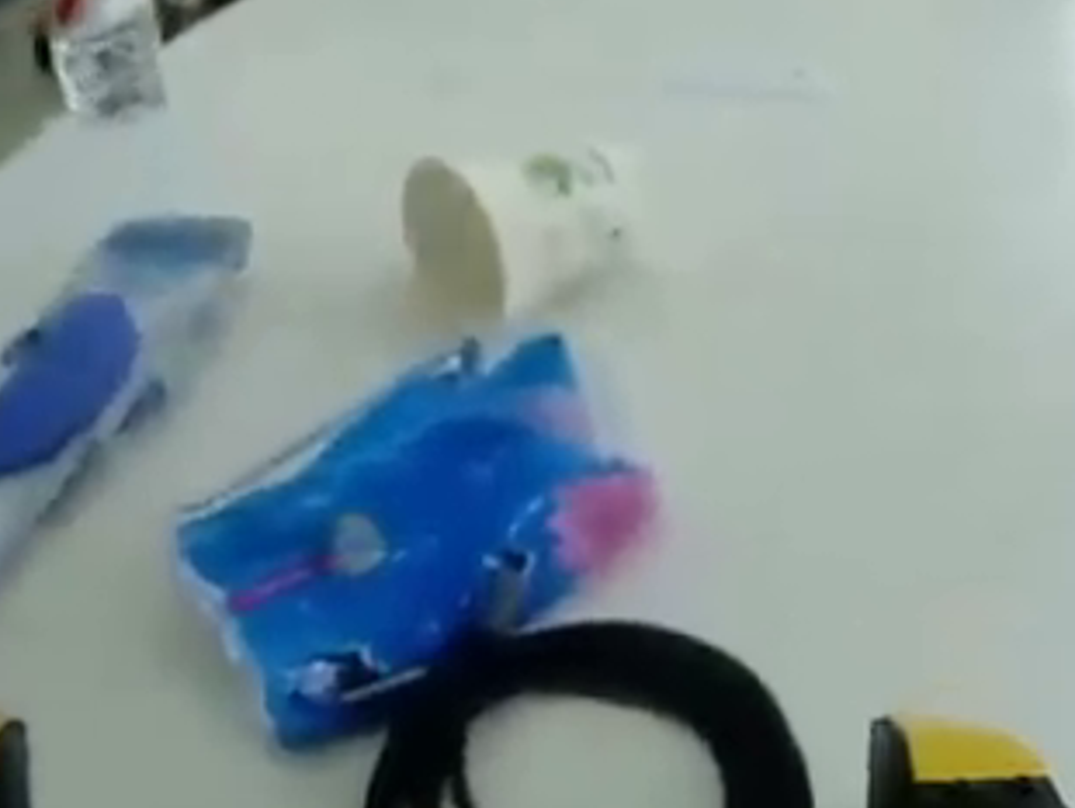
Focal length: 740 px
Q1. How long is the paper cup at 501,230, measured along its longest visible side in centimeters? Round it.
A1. 8 centimetres.

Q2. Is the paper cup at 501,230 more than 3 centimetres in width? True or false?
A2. True.

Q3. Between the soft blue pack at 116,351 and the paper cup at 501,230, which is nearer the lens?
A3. The paper cup.

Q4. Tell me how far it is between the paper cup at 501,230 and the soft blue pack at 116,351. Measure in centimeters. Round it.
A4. 18 centimetres.

